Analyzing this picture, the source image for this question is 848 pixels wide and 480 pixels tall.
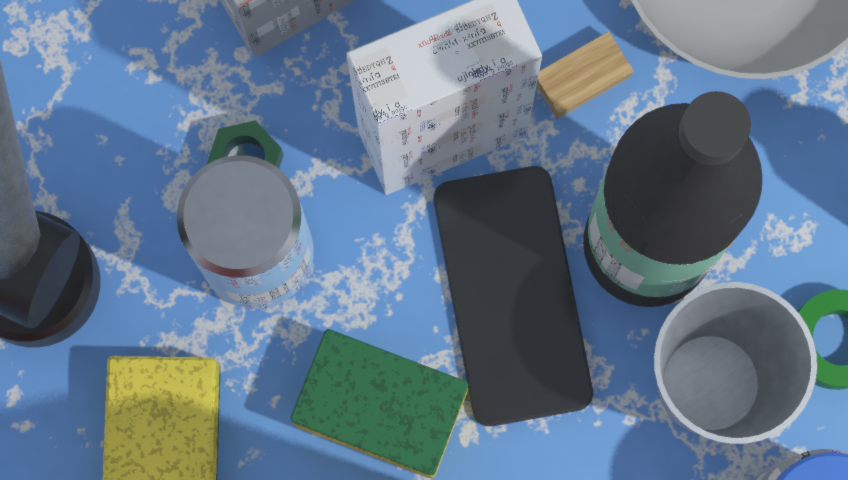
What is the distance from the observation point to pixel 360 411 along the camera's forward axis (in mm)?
1169

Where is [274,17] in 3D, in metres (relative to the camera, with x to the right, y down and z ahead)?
(-0.085, -0.127, 1.189)

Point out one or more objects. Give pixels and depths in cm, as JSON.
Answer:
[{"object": "sponge", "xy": [379, 403], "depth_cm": 117.0}, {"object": "cup", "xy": [734, 363], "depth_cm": 120.3}]

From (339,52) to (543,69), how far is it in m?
0.122

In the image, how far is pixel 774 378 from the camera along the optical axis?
1168 mm

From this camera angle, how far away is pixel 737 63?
3.989 ft

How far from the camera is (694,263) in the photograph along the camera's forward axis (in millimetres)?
1066

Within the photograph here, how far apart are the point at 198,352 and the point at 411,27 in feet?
0.862

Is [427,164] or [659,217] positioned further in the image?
[427,164]

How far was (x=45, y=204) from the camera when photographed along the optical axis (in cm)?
122.6

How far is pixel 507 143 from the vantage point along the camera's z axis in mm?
1228

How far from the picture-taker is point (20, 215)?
3.398 feet

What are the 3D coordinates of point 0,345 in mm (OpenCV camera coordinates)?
(-246, 61, 1211)

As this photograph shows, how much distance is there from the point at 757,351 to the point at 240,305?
297mm

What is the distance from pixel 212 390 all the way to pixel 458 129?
0.670 ft

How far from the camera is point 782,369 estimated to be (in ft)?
3.783

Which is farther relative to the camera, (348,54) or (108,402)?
(108,402)

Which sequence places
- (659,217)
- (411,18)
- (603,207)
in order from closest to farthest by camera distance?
(659,217) → (603,207) → (411,18)
